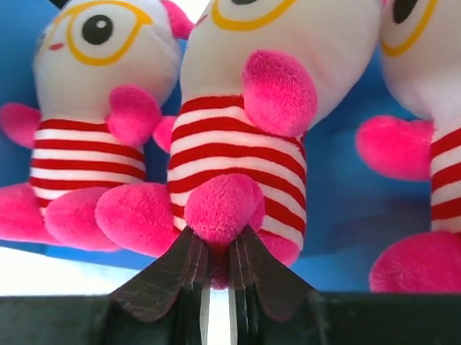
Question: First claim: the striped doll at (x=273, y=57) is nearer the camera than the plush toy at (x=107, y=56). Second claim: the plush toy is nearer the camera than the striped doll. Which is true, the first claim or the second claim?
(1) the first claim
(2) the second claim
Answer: (1) the first claim

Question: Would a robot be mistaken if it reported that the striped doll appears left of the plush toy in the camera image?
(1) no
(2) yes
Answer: (2) yes

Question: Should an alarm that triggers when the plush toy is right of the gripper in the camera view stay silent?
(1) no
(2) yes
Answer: (2) yes

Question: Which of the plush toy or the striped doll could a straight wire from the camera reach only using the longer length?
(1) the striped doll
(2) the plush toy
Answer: (2) the plush toy

